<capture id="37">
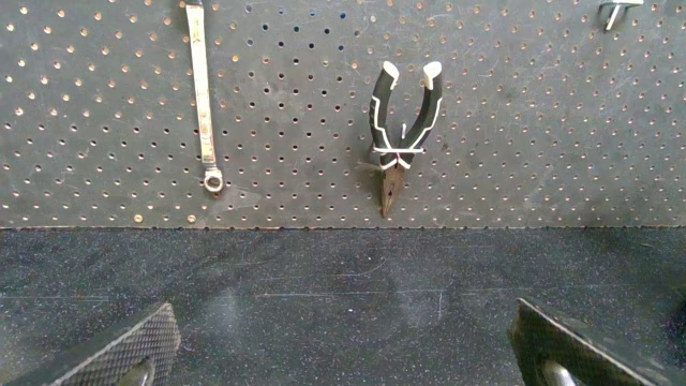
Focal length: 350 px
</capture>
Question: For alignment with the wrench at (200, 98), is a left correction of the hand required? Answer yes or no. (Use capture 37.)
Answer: Yes.

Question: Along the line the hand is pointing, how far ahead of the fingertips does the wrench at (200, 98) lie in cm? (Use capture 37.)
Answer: 23.2 cm ahead.

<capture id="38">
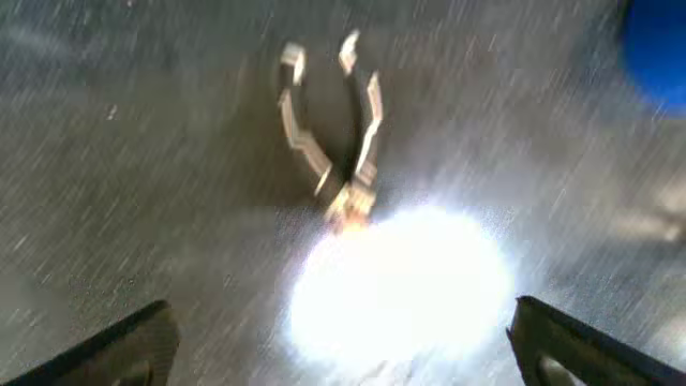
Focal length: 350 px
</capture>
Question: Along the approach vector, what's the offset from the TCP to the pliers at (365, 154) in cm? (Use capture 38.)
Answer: Approximately 13.3 cm.

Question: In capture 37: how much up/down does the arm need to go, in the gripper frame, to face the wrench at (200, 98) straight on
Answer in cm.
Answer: Offset is 1.3 cm up.

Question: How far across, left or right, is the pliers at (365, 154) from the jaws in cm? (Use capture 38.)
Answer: 1.0 cm right, approximately.

